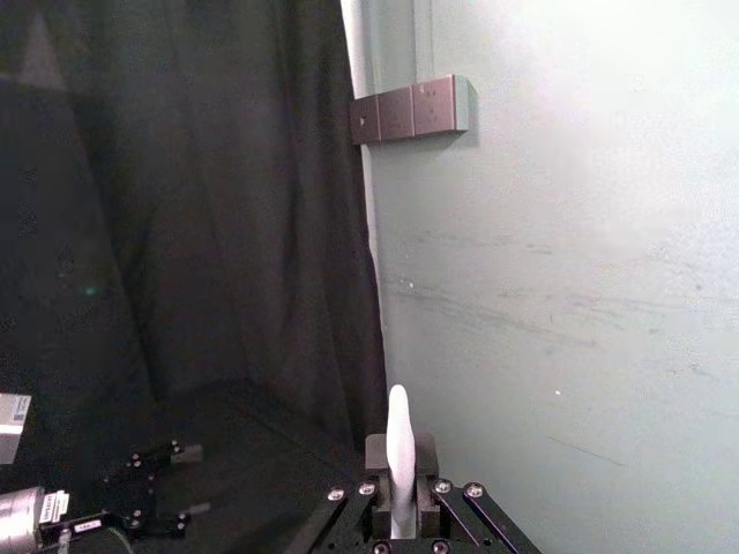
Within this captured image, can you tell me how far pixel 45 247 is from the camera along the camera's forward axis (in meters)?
0.760

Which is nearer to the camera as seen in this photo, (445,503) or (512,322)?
(445,503)

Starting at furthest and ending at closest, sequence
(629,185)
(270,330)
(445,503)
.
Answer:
(270,330)
(629,185)
(445,503)

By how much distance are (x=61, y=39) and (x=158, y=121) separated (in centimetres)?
17.8

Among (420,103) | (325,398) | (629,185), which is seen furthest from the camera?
(325,398)

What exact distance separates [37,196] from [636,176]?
0.916 m

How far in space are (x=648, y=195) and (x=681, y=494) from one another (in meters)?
0.436

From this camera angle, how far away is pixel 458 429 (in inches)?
37.35

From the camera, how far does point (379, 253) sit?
39.99 inches

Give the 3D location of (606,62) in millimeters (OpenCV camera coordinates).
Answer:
(319, -289, 606)

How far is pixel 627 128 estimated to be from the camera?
605mm

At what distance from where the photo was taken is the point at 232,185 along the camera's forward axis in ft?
2.964

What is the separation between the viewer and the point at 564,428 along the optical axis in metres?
0.770

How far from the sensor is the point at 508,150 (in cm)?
73.6

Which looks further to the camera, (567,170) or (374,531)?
(567,170)

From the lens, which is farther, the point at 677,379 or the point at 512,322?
the point at 512,322

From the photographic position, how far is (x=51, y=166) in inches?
29.26

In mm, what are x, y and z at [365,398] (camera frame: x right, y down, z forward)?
(-9, 282, 1059)

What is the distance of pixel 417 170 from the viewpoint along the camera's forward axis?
0.885 m

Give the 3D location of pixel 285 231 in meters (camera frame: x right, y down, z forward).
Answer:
(-0.176, -0.098, 0.960)

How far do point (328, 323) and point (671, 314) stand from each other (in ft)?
2.157

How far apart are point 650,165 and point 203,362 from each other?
34.55 inches
